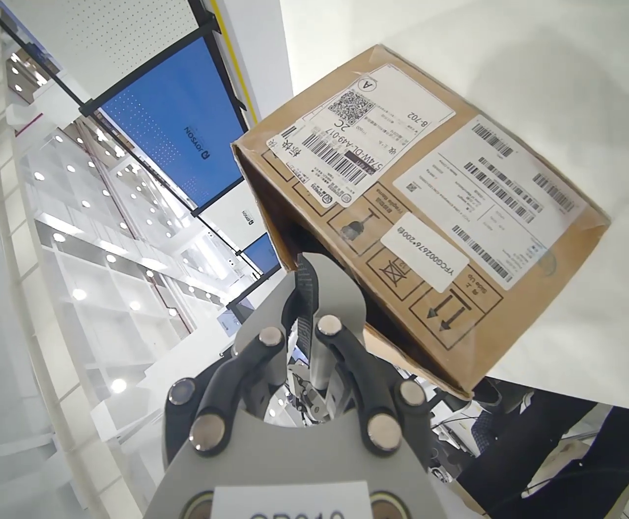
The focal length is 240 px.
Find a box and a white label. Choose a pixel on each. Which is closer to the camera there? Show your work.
Box: at (457, 233), depth ≈ 14.8 cm
White label: at (341, 146), depth ≈ 17.4 cm
Comparison: 14.8 < 17.4
Closer: box
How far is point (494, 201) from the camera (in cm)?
15.1
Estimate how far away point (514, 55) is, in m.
0.135
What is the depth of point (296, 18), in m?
0.261
